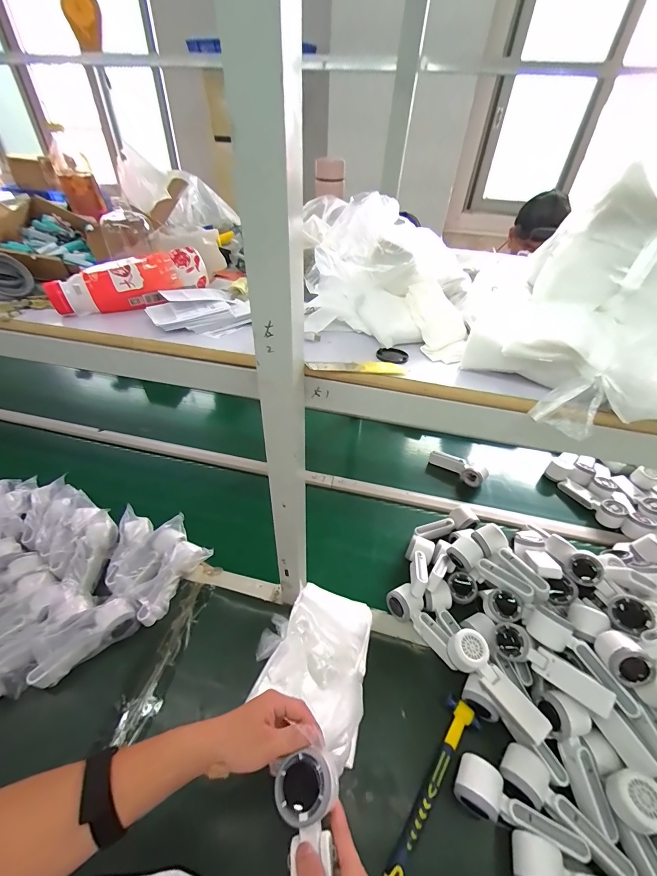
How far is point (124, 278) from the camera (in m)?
0.449
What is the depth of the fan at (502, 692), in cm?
56.2
